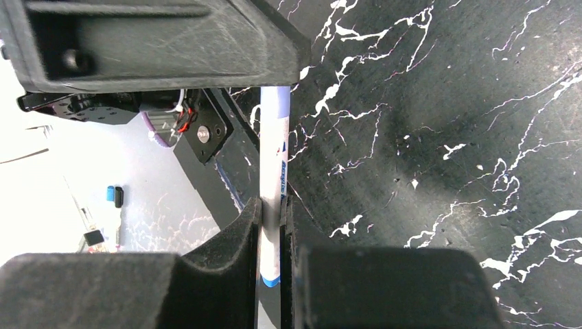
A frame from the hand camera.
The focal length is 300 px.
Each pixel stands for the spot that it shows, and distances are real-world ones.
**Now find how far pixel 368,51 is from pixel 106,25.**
0.176 m.

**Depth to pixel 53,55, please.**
0.091 m.

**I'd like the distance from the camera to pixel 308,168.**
0.271 m.

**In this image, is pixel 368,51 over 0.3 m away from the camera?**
Nope.

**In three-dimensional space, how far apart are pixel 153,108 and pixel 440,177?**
0.293 m.

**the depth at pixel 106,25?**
0.095 m.

